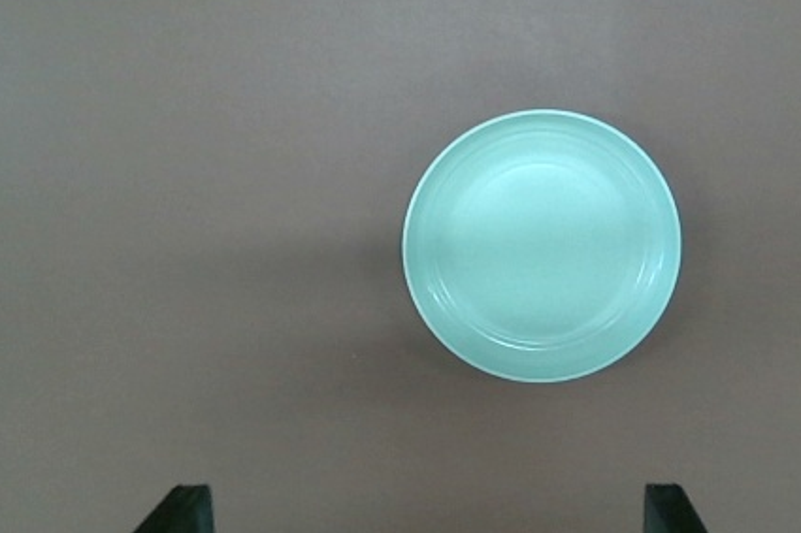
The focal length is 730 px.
Camera-to-green plate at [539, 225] range? (Unit: centimeters) A rough figure will do.

Approximately 54 cm

Before grasping, in my camera's picture, do I need to go up or down to point straight at the green plate?

Up

is the green plate on the gripper's right side

Yes

